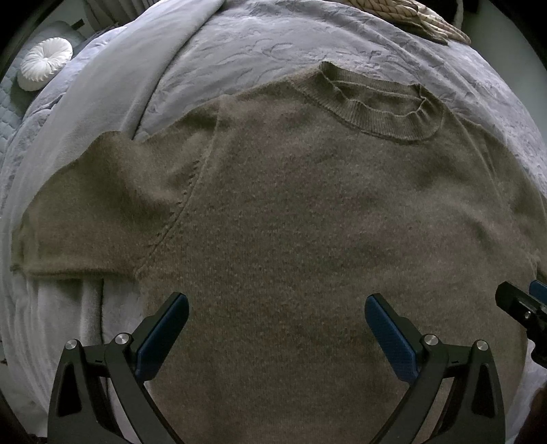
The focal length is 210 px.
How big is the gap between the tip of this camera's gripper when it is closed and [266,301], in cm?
1.5

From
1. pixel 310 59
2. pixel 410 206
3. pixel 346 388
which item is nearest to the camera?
pixel 346 388

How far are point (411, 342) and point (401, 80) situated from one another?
0.895 ft

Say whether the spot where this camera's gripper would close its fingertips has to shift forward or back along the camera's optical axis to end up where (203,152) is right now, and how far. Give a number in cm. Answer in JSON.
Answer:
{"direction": "forward", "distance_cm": 3.6}

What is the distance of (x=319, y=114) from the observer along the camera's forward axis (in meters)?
0.162

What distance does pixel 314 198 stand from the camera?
0.150 meters

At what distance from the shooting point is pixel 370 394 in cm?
10.8

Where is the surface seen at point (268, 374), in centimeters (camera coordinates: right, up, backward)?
(-0.3, -10.0, -12.2)

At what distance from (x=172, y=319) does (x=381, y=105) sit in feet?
0.824

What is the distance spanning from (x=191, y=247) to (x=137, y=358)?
0.101 metres

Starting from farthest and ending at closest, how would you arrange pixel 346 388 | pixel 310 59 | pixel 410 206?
pixel 310 59 → pixel 410 206 → pixel 346 388

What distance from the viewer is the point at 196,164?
16.5 cm

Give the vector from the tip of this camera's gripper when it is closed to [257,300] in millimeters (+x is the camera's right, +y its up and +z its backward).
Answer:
(-10, -13, -6)

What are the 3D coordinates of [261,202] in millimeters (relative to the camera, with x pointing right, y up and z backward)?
(-9, 20, -151)

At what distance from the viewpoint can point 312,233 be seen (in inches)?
5.74

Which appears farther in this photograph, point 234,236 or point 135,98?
point 135,98

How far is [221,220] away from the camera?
0.495ft

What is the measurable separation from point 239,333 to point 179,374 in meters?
0.066

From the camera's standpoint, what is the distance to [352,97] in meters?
0.173

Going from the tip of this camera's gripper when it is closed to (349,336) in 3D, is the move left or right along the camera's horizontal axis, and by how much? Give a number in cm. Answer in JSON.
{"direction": "right", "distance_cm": 5.2}

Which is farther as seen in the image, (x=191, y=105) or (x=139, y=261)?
(x=191, y=105)

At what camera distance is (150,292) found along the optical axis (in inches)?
5.60

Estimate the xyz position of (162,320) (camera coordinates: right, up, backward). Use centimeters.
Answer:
(-5.1, -4.1, -8.1)

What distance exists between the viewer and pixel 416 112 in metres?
0.156

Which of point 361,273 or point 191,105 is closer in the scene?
point 361,273

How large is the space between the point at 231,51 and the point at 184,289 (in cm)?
30.4

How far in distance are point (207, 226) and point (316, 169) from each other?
0.092 m
